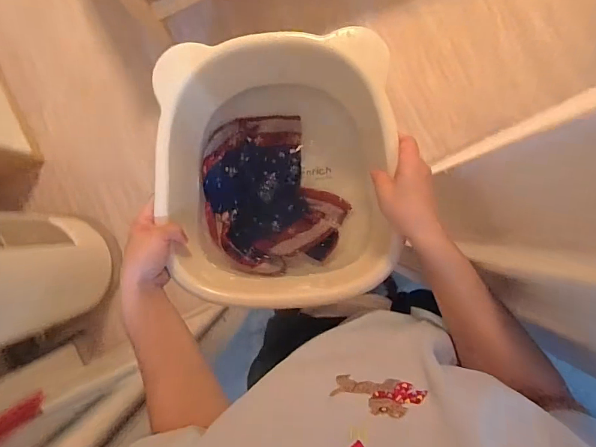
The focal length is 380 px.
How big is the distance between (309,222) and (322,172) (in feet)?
0.269

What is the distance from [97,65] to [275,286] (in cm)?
135.5

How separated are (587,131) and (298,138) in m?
0.350

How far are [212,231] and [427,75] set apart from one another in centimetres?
112.4

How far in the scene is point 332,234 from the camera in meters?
0.568

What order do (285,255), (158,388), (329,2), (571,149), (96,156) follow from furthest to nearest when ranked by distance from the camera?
1. (96,156)
2. (329,2)
3. (285,255)
4. (158,388)
5. (571,149)

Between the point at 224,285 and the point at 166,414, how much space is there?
0.526ft

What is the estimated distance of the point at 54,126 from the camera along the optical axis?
1.462 m

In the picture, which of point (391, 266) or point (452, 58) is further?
point (452, 58)

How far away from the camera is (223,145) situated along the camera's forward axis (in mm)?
572

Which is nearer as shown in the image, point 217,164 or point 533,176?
point 533,176

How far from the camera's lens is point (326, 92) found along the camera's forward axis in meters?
0.554

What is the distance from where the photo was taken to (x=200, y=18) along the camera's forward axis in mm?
1304

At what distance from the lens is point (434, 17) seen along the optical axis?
1.323 m

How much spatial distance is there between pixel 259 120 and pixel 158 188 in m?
0.179

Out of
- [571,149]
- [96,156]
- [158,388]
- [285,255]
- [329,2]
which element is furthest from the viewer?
[96,156]

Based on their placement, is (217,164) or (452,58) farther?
(452,58)

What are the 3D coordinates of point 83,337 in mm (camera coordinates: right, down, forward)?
(-756, 401, 1343)

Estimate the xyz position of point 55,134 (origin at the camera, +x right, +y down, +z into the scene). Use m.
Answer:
(-0.926, -0.339, 1.453)

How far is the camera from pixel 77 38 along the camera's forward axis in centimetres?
142.2

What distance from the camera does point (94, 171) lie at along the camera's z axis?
148.3 centimetres

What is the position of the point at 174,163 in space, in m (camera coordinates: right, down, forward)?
(-0.166, -0.081, 0.515)

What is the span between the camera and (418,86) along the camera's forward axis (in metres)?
1.383
